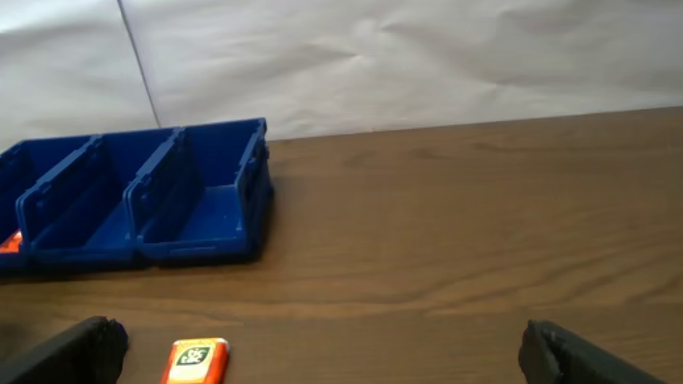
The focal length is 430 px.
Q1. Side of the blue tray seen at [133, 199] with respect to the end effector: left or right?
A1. Left.

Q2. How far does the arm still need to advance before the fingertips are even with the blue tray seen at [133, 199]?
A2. 9.6 in.

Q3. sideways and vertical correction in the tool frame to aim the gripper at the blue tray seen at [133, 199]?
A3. Left by 6.7 in, then down by 4.3 in.

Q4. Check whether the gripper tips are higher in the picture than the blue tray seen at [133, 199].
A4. No.

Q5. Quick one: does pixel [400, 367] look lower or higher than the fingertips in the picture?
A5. Lower.

